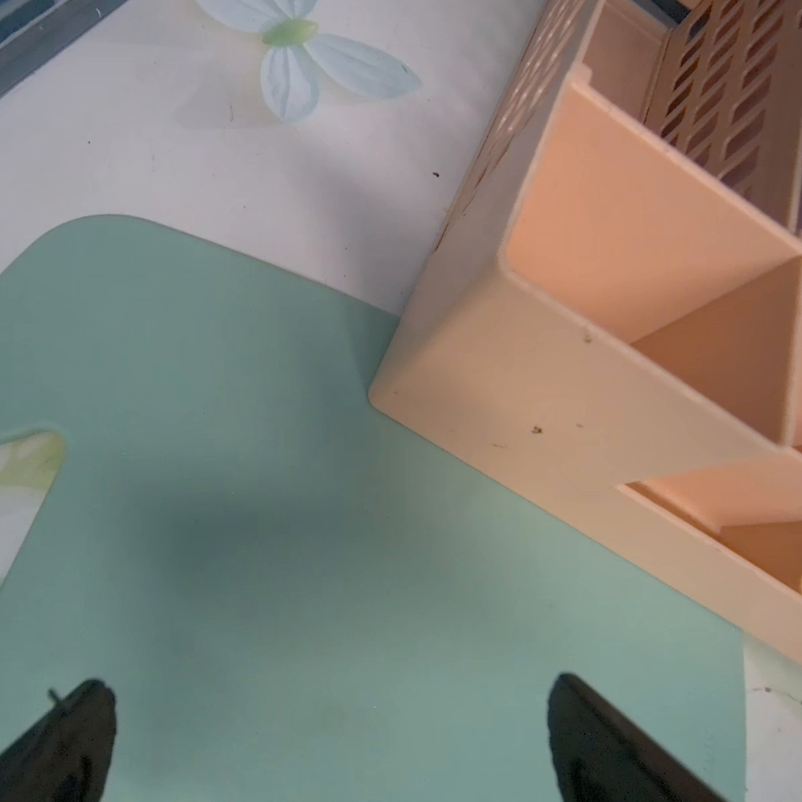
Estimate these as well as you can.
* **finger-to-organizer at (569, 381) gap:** 8.5 cm.
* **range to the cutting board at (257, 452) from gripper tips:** 8.9 cm.
